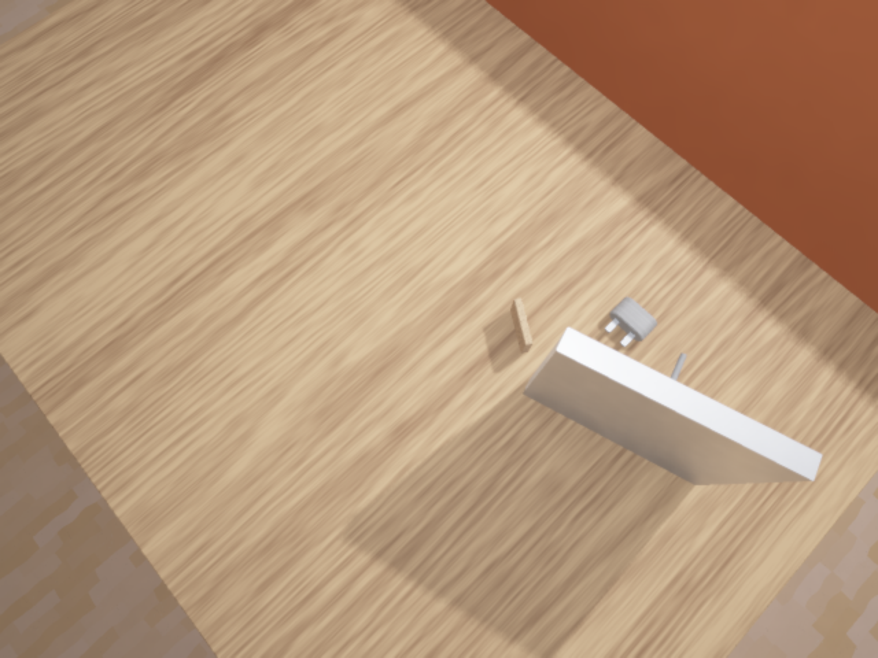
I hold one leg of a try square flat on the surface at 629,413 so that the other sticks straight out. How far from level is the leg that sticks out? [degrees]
About 0°
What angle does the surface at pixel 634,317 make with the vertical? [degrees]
About 89°
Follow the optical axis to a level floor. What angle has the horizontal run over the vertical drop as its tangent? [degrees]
About 17°
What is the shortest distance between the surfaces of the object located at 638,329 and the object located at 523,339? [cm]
About 8.7 centimetres
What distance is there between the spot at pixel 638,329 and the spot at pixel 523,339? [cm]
About 12.8 centimetres
